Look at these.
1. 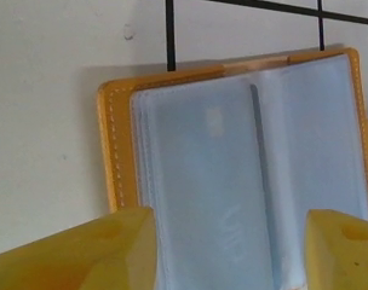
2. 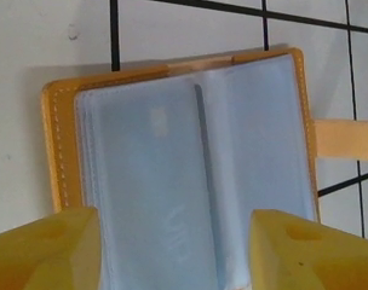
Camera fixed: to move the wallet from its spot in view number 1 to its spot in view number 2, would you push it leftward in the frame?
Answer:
Yes.
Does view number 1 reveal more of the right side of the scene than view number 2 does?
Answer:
No.
